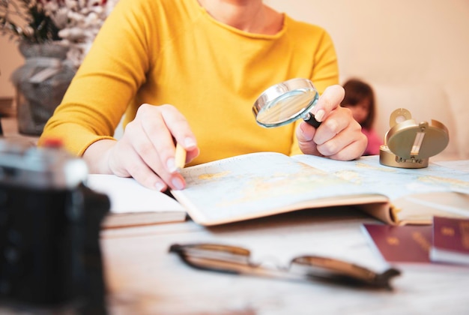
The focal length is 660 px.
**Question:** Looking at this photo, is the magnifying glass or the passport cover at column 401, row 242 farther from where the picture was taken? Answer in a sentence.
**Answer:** That would be the magnifying glass.

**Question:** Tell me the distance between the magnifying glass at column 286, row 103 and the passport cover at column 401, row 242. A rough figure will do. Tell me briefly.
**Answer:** approx 208 mm

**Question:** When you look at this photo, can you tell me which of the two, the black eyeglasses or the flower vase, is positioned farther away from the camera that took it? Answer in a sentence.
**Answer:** The flower vase is more distant.

